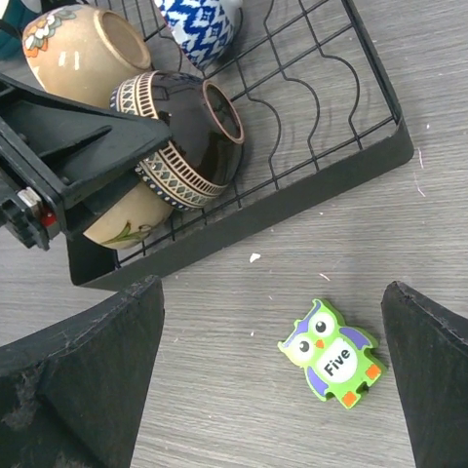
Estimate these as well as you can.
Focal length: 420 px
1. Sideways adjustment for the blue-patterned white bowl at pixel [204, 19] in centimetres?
5.6 centimetres to the left
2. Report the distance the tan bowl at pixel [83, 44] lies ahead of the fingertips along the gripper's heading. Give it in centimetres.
around 26.5 centimetres
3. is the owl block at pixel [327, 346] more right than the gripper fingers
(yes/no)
yes
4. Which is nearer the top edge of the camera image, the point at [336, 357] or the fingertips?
the fingertips
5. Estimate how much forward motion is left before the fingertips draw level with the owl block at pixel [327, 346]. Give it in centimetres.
around 5.1 centimetres
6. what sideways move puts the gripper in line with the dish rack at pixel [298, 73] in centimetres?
1.9 centimetres to the right
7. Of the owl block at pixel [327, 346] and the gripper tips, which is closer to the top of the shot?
the gripper tips
